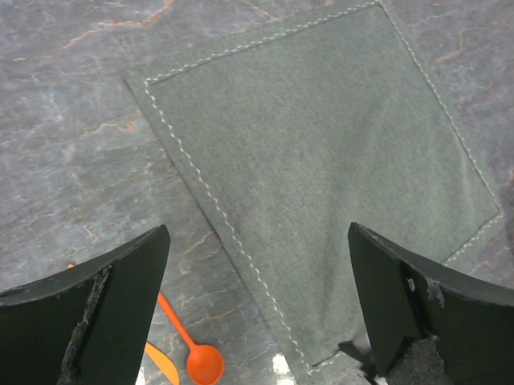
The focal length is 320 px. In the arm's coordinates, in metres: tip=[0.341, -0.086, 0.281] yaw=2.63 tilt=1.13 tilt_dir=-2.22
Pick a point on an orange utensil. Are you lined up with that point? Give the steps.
Orange utensil: at (204, 365)
Spot straight below the gripper: (202, 255)
Offset right in the image ~ 0.006 m
Offset up in the image ~ -0.129 m
Image right, in the arm's axes = (cos(yaw), sin(yaw)) = (cos(2.63), sin(2.63)) = (-0.872, 0.490)
Image up, in the arm's axes = (-sin(yaw), cos(yaw)) = (-0.490, -0.872)
Move = offset right * image right + offset up * image up = 0.006 * (-0.872, 0.490) + (-0.129) * (-0.490, -0.872) = (0.058, 0.115) m
New position = tip + move = (0.341, -0.086) + (0.058, 0.115) = (0.399, 0.029) m
Length of the move = sqrt(0.058**2 + 0.115**2) = 0.129 m
Lined up (within 0.02 m)? 0.129 >= 0.02, so no
